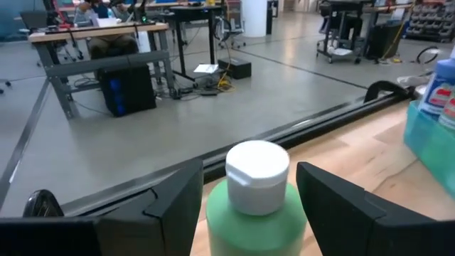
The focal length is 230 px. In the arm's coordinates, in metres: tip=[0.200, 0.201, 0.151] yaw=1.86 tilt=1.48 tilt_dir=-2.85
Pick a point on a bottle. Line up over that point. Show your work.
Bottle: at (257, 220)
Going straight down, the gripper lands at: (250, 170)
Gap right in the image ≈ 0.001 m
Gap up in the image ≈ -0.017 m
Image right, in the arm's axes = (cos(yaw), sin(yaw)) = (cos(1.86), sin(1.86)) = (-0.285, 0.958)
Image up, in the arm's axes = (-sin(yaw), cos(yaw)) = (-0.958, -0.285)
Move = gap right · image right + gap up · image up = 0.001 · (-0.285, 0.958) + (-0.017) · (-0.958, -0.285) = (0.016, 0.006) m
Goal = tip + move = (0.200, 0.201) + (0.016, 0.006) = (0.216, 0.207) m
Distance to move = √(0.016² + 0.006²) = 0.017 m
Already lined up (within 0.02 m)? 0.017 < 0.02, so yes
